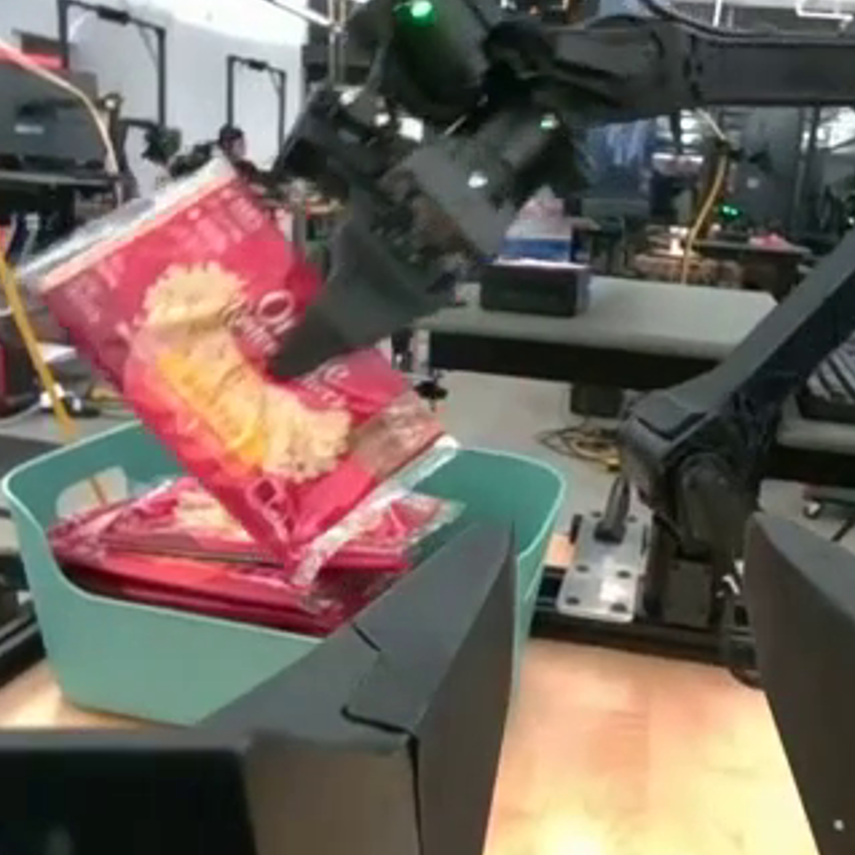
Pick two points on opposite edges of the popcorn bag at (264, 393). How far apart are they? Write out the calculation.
Physical span ≈ 17.8 cm
Endpoints: (119, 213), (366, 519)
Span in the image = √((366 - 119)² + (519 - 213)²) = 393 px
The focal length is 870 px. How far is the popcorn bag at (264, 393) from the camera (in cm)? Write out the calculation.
Distance = focal length · physical span / span in the image = 870 · 17.8 / 393 = 39.4 cm
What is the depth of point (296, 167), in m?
0.43
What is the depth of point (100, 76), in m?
4.98
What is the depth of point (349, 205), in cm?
41.2
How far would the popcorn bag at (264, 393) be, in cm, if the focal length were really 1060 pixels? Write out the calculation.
Distance = focal length · physical span / span in the image = 1060 · 17.8 / 393 = 48.0 cm
